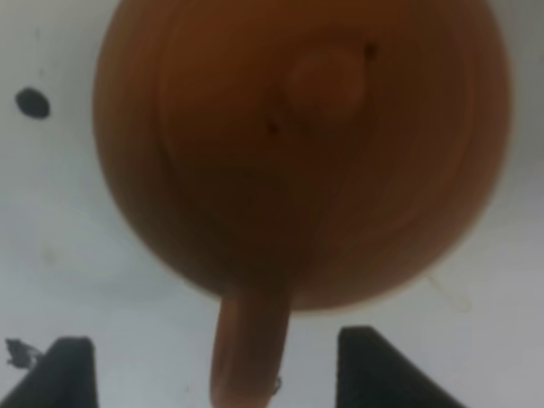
1. how far r the fingers from the handle
Report lengths in m.
0.04 meters.
